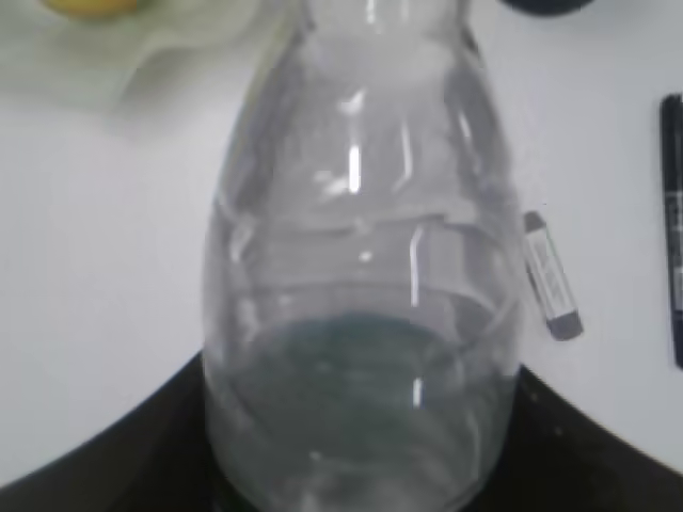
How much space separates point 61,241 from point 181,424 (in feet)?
0.73

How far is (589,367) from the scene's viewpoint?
280 mm

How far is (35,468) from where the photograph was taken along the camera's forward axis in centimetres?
27.9

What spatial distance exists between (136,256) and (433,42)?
0.19 meters

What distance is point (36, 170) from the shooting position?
269 millimetres

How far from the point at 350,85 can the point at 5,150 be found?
7.02 inches

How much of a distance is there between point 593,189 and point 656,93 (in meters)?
0.06

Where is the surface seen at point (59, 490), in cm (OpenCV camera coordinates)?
(-3.4, 3.1, 6.4)

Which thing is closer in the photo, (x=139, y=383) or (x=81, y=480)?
(x=81, y=480)

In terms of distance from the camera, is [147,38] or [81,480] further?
[147,38]

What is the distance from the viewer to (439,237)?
0.27 metres

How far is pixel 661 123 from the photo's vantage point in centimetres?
27.0

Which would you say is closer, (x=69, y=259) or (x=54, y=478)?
(x=54, y=478)

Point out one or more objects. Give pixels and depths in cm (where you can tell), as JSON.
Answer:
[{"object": "clear bottle", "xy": [363, 268]}, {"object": "plate", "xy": [75, 57], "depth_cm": 26.4}]

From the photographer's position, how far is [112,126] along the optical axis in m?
0.27

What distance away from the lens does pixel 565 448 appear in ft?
0.25

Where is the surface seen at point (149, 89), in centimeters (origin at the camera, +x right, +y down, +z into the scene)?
(-9.6, -7.5, 26.6)

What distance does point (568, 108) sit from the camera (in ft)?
0.88
